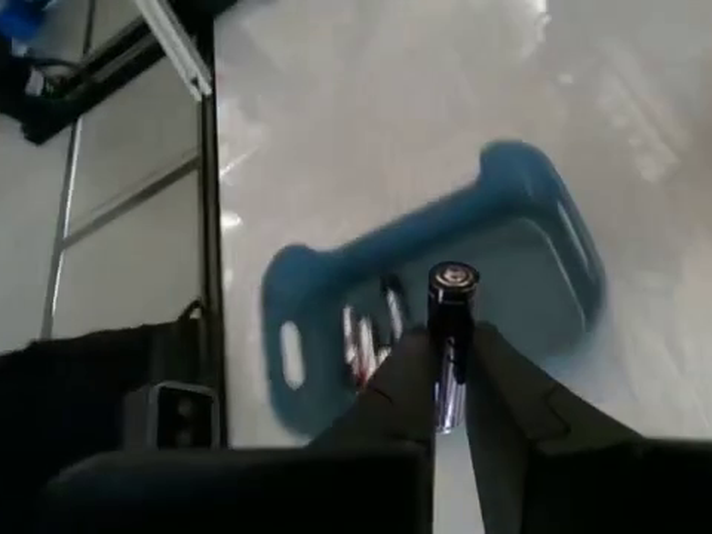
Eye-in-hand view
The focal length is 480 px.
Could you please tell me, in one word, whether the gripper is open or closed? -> Closed
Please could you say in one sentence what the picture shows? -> The picture shows a dark gripper holding a battery above a blue tray on a pale, shiny surface.
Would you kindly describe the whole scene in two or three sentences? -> A dark gripper at the bottom of the view is holding a cylindrical battery with a dark upper part and a shiny lower part. Behind it, a blue tray with a few blurry, small elongated items inside rests on a pale, shiny surface. To the left, past the edge of that surface, there is a light tiled floor along with some dark objects.
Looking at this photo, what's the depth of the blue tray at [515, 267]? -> Around 239 millimeters.
